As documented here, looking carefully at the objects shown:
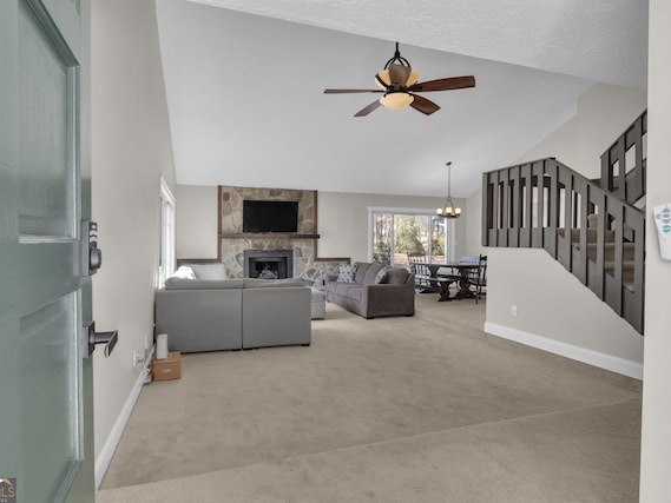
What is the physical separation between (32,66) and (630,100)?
732cm

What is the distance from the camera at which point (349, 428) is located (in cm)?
249

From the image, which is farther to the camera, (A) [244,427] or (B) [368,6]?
(A) [244,427]

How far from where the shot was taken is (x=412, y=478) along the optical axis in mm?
1836

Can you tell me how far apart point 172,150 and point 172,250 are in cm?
181

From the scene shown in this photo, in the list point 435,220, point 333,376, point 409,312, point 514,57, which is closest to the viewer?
point 514,57

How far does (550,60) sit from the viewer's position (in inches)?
96.6

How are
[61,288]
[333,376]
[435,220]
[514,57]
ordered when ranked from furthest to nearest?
[435,220], [333,376], [514,57], [61,288]

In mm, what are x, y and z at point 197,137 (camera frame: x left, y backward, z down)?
(2320, -6430, -1919)

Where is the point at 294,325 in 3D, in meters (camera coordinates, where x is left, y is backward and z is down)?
(0.47, -4.40, 0.84)

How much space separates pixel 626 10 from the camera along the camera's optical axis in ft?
6.54

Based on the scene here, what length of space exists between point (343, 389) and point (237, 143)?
4967 mm

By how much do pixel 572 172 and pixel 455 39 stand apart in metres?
2.21

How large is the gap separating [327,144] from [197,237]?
10.9 ft

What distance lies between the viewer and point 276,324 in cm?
435

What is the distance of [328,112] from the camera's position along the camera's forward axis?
6161 millimetres

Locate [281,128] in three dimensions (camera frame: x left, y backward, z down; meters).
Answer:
(0.91, -6.45, -2.05)

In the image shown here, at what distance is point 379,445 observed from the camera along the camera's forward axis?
2.12 metres

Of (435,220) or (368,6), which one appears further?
(435,220)

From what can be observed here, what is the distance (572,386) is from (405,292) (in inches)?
121

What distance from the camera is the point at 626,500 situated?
1741 millimetres

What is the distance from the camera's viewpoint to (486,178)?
4714mm

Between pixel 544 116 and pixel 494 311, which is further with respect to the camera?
pixel 544 116
